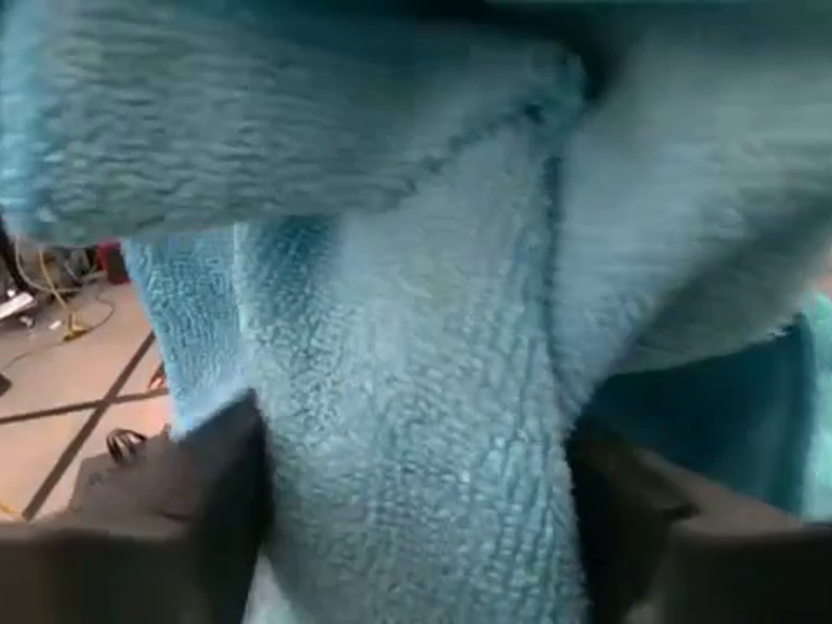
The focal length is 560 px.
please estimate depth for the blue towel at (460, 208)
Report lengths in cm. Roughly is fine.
approx. 8 centimetres

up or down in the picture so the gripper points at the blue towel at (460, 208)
up

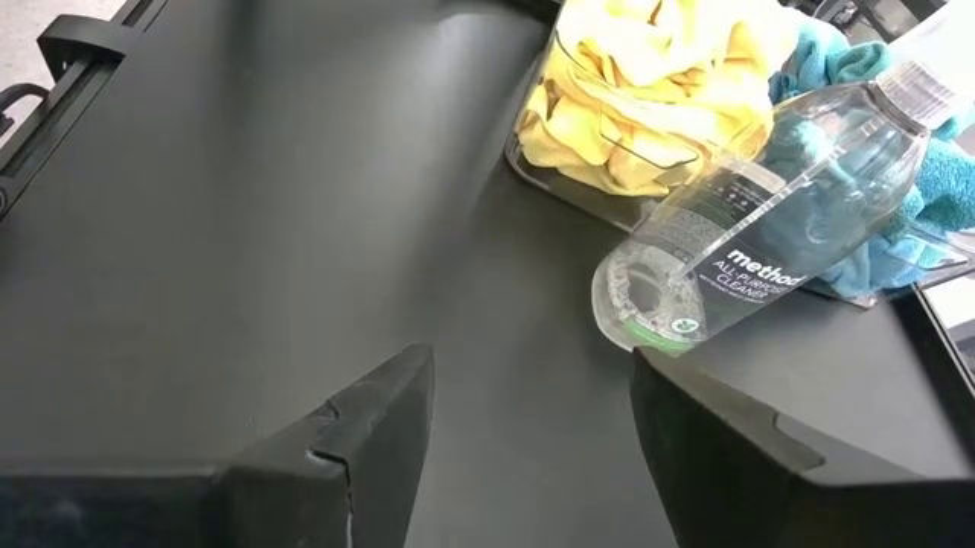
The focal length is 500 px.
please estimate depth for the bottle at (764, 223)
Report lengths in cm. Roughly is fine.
approx. 24 centimetres

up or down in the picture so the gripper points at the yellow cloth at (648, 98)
up

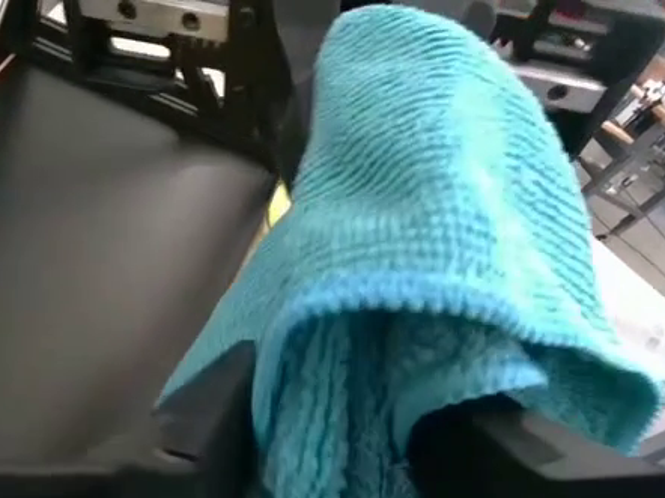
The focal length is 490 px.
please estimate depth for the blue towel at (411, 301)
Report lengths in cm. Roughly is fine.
approx. 7 centimetres

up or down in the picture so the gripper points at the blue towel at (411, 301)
up

